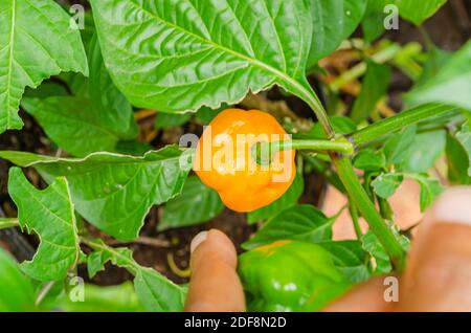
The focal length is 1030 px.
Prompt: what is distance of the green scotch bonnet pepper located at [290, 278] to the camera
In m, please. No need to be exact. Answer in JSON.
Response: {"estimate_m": 0.39}

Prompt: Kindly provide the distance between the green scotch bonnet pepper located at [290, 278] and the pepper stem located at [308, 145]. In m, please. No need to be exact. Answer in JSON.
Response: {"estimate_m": 0.05}

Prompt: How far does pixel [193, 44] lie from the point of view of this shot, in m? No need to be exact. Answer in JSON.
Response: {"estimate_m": 0.41}

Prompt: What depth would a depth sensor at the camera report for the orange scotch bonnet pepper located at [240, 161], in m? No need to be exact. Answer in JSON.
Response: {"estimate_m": 0.40}

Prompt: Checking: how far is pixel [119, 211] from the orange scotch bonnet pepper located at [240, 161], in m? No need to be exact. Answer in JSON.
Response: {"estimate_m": 0.07}

